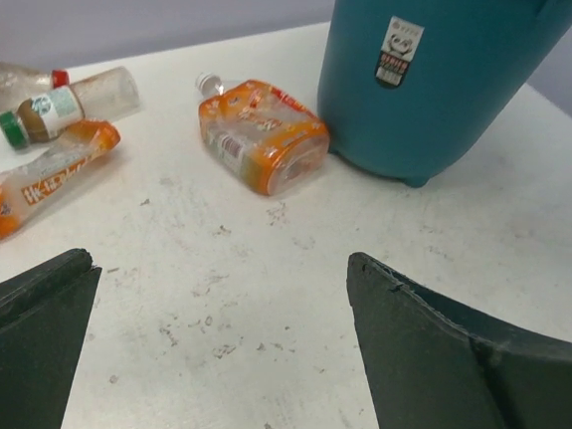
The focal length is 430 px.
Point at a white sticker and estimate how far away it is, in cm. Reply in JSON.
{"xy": [404, 33], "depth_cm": 37.7}
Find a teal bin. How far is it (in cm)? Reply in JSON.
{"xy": [445, 31], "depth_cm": 35.9}
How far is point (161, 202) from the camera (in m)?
0.498
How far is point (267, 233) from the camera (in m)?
0.483
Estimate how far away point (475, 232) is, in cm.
50.5
